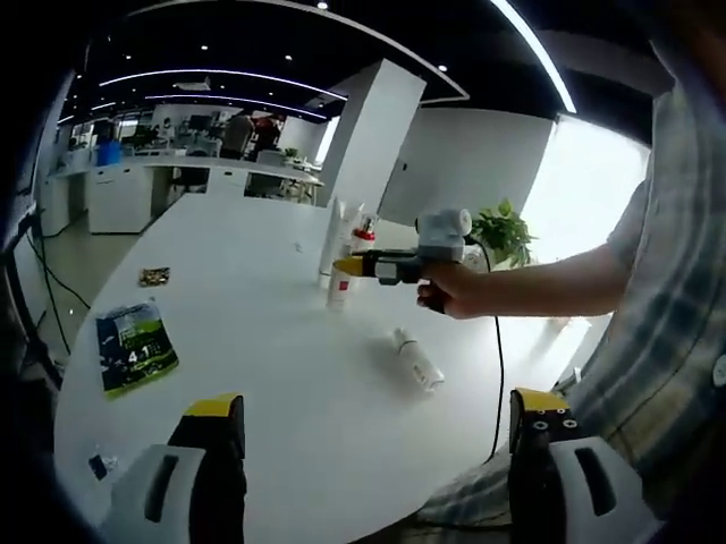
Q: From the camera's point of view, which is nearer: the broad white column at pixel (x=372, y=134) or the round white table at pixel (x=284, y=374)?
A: the round white table
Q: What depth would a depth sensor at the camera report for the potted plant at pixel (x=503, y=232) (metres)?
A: 0.966 meters
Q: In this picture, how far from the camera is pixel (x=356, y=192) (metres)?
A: 2.782 meters
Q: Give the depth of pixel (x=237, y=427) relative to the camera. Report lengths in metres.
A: 0.074 meters
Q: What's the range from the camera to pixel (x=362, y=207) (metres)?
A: 0.418 meters
